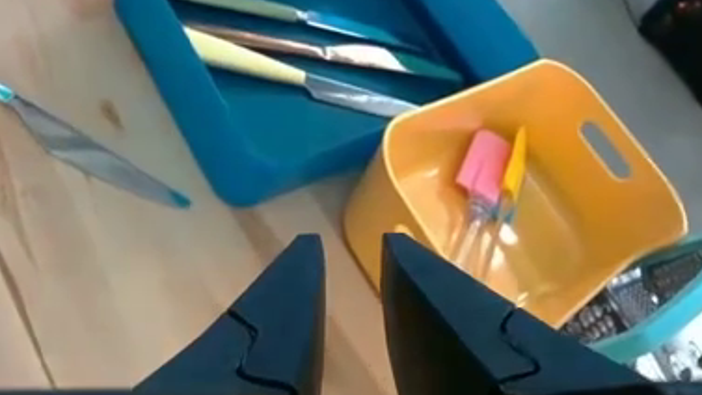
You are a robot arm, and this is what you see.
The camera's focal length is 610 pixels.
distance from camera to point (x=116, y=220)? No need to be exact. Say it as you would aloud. Thirty-one centimetres.
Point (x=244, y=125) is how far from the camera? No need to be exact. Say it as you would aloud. Thirty-seven centimetres.
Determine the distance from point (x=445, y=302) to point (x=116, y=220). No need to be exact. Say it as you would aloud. Twenty-six centimetres.
